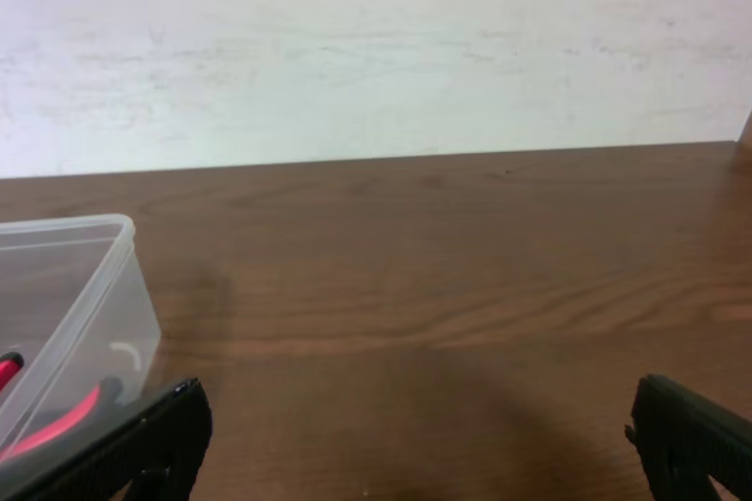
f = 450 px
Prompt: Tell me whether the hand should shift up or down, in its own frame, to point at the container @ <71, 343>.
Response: Down.

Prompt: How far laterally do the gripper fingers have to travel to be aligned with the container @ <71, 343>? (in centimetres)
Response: Left by 16.0 centimetres.

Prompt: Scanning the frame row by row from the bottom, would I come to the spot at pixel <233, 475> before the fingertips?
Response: Yes.

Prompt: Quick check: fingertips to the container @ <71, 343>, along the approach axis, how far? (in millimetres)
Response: 99 millimetres.

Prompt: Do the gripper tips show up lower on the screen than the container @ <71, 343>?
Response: Yes.

